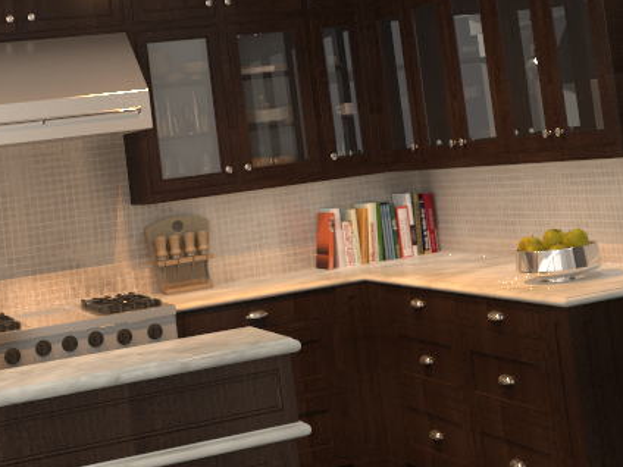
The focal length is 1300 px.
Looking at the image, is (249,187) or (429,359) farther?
(249,187)

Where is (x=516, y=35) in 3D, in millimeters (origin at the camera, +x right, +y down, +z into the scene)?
(796, -765, 4984)

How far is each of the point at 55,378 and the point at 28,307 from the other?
3.31 metres

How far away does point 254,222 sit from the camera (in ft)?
20.9

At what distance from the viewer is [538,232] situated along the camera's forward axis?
565cm

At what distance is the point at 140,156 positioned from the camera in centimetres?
587

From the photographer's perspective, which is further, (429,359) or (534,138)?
(429,359)

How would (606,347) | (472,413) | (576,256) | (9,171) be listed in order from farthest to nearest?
1. (9,171)
2. (472,413)
3. (576,256)
4. (606,347)

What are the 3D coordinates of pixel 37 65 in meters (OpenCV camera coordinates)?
(-1.19, -0.73, 5.56)

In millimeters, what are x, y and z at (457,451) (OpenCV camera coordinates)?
(584, 860, 5341)

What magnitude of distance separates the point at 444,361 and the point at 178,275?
4.73 ft

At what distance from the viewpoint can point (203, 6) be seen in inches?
234

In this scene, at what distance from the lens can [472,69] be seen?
5357mm

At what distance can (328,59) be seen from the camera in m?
6.19

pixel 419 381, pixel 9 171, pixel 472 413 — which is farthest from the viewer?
pixel 9 171

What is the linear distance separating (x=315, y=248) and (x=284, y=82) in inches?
34.8

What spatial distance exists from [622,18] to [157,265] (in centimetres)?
258

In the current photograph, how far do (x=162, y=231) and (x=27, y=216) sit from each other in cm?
63

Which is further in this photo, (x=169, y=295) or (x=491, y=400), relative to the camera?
(x=169, y=295)

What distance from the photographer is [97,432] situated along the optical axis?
2.79m

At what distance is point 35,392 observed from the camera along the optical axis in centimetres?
272

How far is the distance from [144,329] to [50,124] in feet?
3.11

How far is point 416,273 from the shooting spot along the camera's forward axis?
18.5 feet
